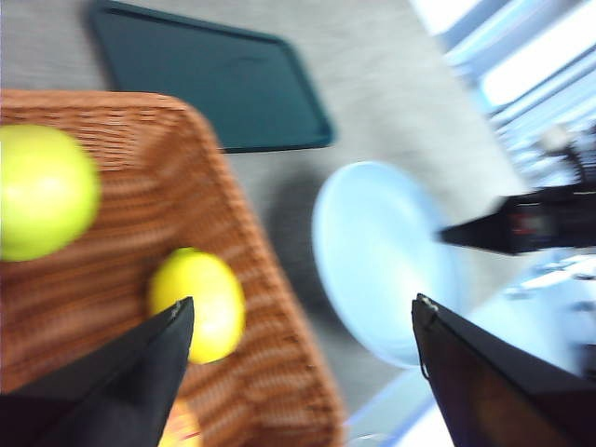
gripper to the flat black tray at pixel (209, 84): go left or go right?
Left

